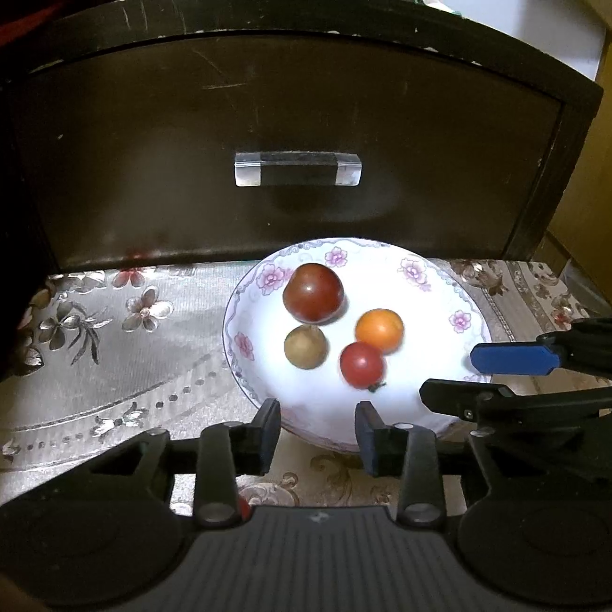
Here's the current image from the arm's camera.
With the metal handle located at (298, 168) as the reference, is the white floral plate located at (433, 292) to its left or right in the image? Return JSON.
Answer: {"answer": "right"}
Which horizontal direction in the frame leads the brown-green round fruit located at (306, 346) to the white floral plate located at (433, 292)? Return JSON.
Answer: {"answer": "right"}
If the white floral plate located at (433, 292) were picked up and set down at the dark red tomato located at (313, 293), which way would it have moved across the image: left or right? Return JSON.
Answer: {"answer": "left"}
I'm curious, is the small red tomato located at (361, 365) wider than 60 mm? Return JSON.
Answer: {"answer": false}
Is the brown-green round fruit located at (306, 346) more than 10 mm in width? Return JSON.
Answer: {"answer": true}
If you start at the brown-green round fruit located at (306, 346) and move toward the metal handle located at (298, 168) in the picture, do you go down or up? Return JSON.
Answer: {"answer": "up"}
